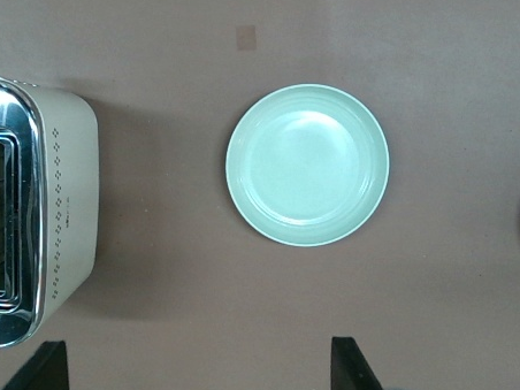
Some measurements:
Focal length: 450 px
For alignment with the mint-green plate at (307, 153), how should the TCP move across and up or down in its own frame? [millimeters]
right 106; up 62
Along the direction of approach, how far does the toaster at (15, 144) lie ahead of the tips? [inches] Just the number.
8.9
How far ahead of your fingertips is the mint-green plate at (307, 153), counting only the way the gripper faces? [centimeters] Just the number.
39.9
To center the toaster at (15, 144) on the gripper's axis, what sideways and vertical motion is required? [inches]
left 6.9; up 2.9
